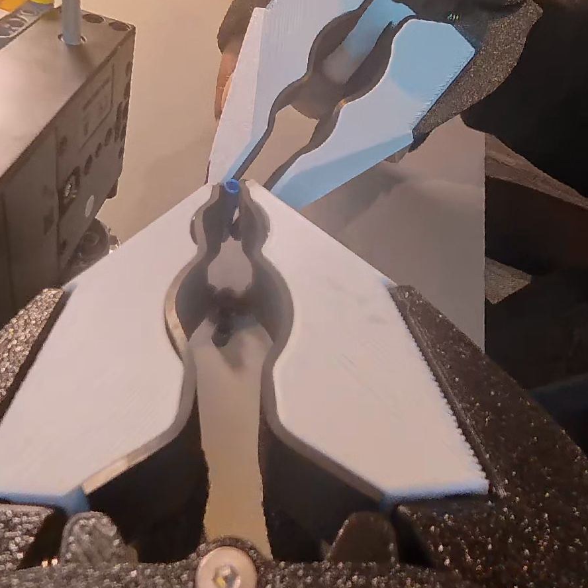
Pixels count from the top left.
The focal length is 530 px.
The 3D distance between the point at (317, 332) and the point at (209, 472) comes to 109 millimeters.
The point at (204, 460) is farther from the camera than the point at (71, 303) by 86 millimeters.
Between the point at (317, 332) and the point at (224, 59), the more distant from the lens is the point at (224, 59).
The 3D distance between the point at (224, 59) and the point at (71, 303) comes to 144 millimeters.
From the viewpoint of this photo, the point at (149, 381) is 78 millimeters away.
The estimated depth of the point at (563, 265) from the camera is 421 millimeters.
